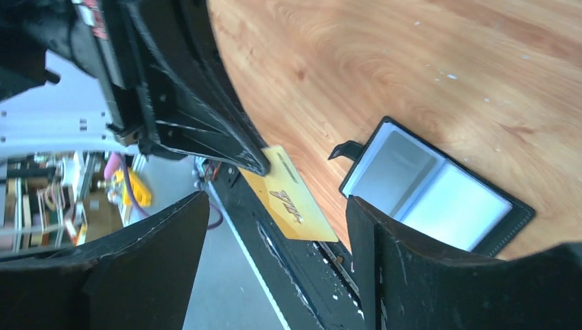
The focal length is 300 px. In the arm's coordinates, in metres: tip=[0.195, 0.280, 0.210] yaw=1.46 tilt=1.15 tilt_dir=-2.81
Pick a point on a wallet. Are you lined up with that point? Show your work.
Wallet: pixel (407, 178)
Where the gripper would land, going straight down: (418, 194)
Gap right in the picture ≈ -0.010 m
Gap up in the picture ≈ 0.016 m
Picture right, in the arm's axes = (cos(yaw), sin(yaw)) = (cos(1.46), sin(1.46)) = (0.111, 0.994)
Picture up, in the arm's axes = (-sin(yaw), cos(yaw)) = (-0.994, 0.111)
Move = gap right × picture right + gap up × picture up = -0.010 × (0.111, 0.994) + 0.016 × (-0.994, 0.111) = (-0.017, -0.008) m
Target = tip + move = (0.195, 0.280) + (-0.017, -0.008) = (0.178, 0.272) m
Length of the move = √((-0.017)² + (-0.008)²) = 0.019 m
Lined up (within 0.02 m)? 0.019 < 0.02, so yes
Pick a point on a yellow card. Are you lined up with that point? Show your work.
Yellow card: pixel (281, 190)
Where the gripper would land, going straight down: (418, 194)
Gap right in the picture ≈ -0.041 m
Gap up in the picture ≈ 0.005 m
Picture right, in the arm's axes = (cos(yaw), sin(yaw)) = (cos(1.46), sin(1.46)) = (0.111, 0.994)
Picture up, in the arm's axes = (-sin(yaw), cos(yaw)) = (-0.994, 0.111)
Move = gap right × picture right + gap up × picture up = -0.041 × (0.111, 0.994) + 0.005 × (-0.994, 0.111) = (-0.010, -0.040) m
Target = tip + move = (0.195, 0.280) + (-0.010, -0.040) = (0.185, 0.240) m
Length of the move = √((-0.010)² + (-0.040)²) = 0.041 m
Lined up (within 0.02 m)? 0.041 ≥ 0.02, so no
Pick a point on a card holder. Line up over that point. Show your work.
Card holder: pixel (520, 214)
Where the gripper would land, going straight down: (418, 194)
Gap right in the picture ≈ 0.076 m
Gap up in the picture ≈ -0.016 m
Picture right, in the arm's axes = (cos(yaw), sin(yaw)) = (cos(1.46), sin(1.46)) = (0.111, 0.994)
Picture up, in the arm's axes = (-sin(yaw), cos(yaw)) = (-0.994, 0.111)
Move = gap right × picture right + gap up × picture up = 0.076 × (0.111, 0.994) + (-0.016) × (-0.994, 0.111) = (0.024, 0.074) m
Target = tip + move = (0.195, 0.280) + (0.024, 0.074) = (0.219, 0.354) m
Length of the move = √(0.024² + 0.074²) = 0.078 m
Lined up before moving (within 0.02 m)? 0.078 ≥ 0.02, so no
